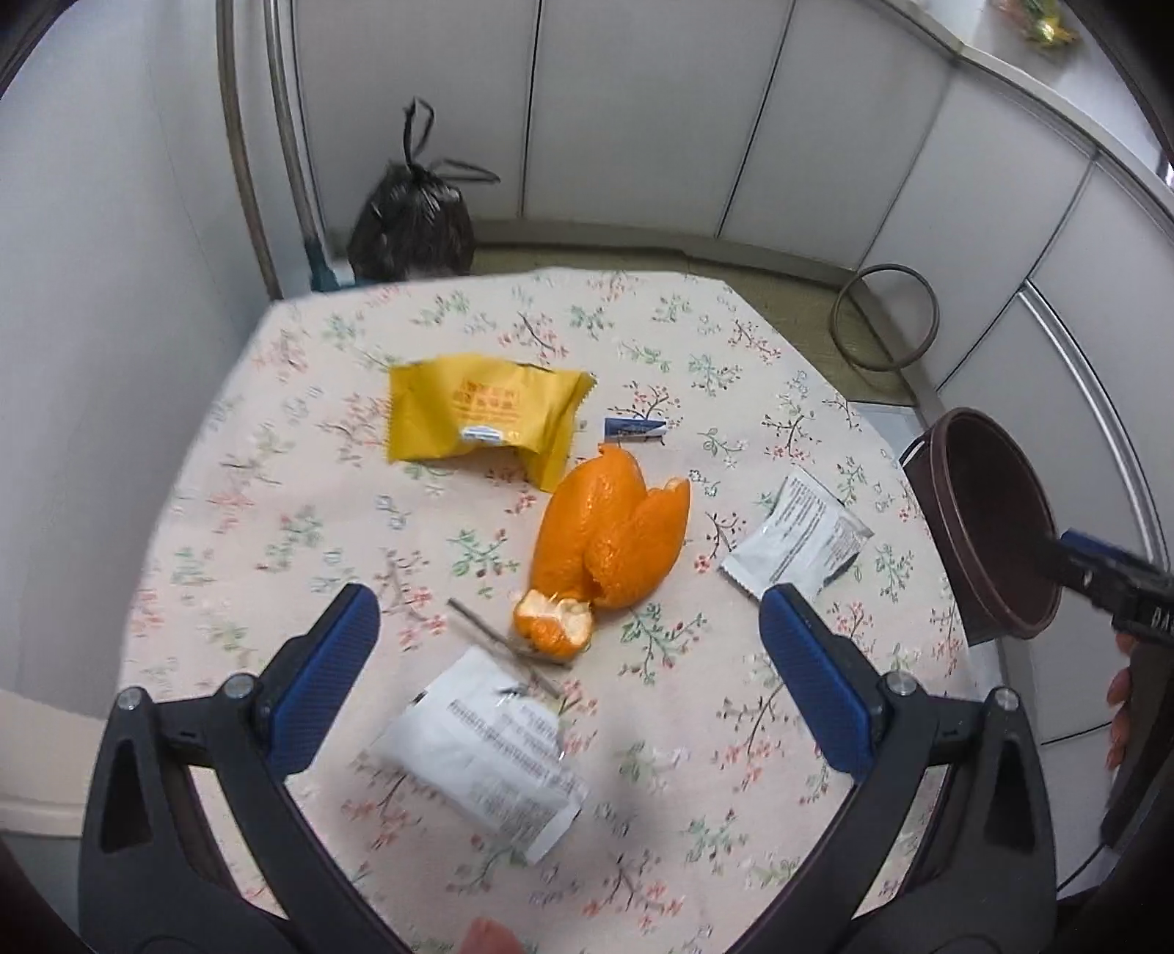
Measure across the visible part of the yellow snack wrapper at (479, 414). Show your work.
Real size ≈ 11.3 cm
Opposite edges: (390, 396), (573, 433)
Size in the image = √((573 - 390)² + (433 - 396)²) = 187 px
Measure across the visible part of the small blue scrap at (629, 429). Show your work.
Real size ≈ 4.3 cm
Opposite edges: (604, 429), (666, 429)
Size in the image = 666 - 604 = 62 px
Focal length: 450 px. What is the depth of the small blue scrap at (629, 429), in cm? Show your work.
Distance from the camera = focal length × real size / size in the image = 450 × 4.3 / 62 = 31.2 cm
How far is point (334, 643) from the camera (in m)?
0.081
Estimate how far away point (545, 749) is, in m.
0.183
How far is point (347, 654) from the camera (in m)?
0.087
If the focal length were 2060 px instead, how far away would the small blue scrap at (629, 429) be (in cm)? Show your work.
Distance from the camera = focal length × real size / size in the image = 2060 × 4.3 / 62 = 142.9 cm
